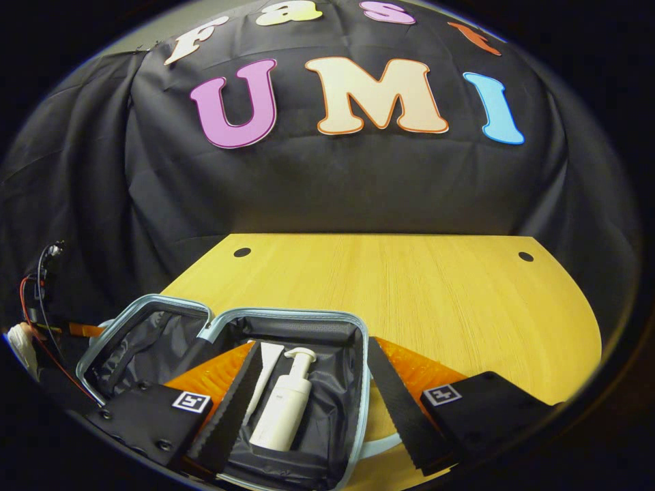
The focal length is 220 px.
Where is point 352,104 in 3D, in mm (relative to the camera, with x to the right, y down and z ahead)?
(76, -433, 474)

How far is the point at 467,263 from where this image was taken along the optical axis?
0.503 meters

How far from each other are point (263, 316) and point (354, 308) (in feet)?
0.574

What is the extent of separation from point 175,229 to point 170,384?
87.5 cm

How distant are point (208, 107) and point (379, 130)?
540mm

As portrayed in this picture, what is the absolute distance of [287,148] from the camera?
55.2 centimetres

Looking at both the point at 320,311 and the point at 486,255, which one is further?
the point at 486,255

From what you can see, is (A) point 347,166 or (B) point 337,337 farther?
(A) point 347,166

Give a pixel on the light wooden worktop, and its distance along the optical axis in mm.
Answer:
[406, 293], 427 mm

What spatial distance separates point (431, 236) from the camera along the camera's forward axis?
647mm

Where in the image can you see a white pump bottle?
(284, 406)

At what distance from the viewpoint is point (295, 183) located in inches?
23.98

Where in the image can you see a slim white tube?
[267,368]

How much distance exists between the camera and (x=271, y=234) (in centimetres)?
70.9

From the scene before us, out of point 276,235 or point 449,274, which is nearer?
point 449,274

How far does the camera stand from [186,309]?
1.057 feet

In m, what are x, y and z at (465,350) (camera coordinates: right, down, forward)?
(0.239, 0.198, 0.274)

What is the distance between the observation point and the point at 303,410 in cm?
19.7

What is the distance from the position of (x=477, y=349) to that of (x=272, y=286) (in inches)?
17.48

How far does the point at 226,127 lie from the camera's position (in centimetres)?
52.7
